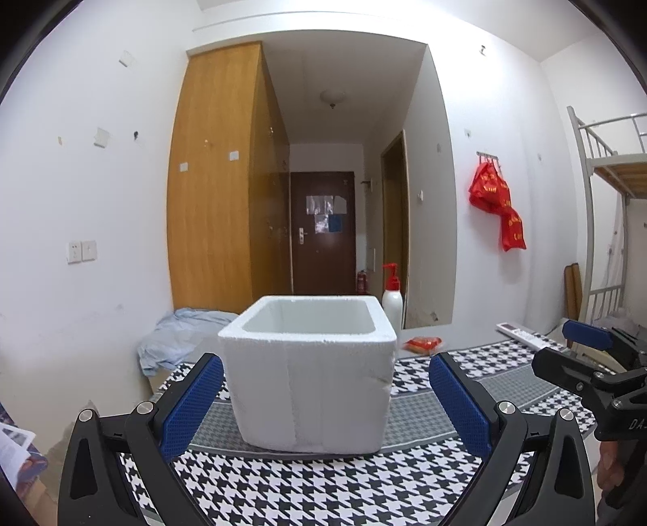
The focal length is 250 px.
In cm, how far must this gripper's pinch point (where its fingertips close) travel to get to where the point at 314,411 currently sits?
14.7

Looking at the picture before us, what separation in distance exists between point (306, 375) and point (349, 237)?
12.592 ft

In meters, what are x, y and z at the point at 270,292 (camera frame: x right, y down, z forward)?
(-0.473, 0.093, 2.116)

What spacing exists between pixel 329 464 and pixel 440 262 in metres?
1.625

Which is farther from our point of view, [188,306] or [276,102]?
[276,102]

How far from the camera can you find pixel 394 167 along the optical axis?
2643 millimetres

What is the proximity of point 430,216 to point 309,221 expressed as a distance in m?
2.442

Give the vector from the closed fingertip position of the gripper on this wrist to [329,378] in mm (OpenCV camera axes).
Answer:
(4, 58, 98)

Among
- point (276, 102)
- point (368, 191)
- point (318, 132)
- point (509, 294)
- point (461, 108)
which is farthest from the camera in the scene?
point (368, 191)

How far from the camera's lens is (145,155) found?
1.017m

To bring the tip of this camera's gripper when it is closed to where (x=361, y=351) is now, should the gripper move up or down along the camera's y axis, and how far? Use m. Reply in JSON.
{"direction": "down", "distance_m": 0.030}

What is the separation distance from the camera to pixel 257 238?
164.0cm

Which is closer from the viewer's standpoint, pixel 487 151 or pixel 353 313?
pixel 353 313

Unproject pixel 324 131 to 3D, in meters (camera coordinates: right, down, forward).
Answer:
(-0.021, -2.202, 3.180)

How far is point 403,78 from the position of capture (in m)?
1.672

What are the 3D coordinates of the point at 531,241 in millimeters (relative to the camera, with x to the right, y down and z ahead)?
(1565, -302, 1390)

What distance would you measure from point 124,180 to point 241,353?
1293 millimetres

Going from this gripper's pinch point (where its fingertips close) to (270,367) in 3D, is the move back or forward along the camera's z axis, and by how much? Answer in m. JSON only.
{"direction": "forward", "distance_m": 0.098}

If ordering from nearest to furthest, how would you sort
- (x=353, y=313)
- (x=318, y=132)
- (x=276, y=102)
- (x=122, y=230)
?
(x=353, y=313)
(x=122, y=230)
(x=276, y=102)
(x=318, y=132)

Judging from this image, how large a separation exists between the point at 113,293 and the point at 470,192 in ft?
6.669

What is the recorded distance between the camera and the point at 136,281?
1.059 metres

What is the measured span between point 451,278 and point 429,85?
1.463m

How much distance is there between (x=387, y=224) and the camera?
2.831 meters

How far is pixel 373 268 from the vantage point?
11.649 feet

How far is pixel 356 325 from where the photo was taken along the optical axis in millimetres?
367

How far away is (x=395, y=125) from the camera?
2.173 meters

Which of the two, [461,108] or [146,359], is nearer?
[146,359]
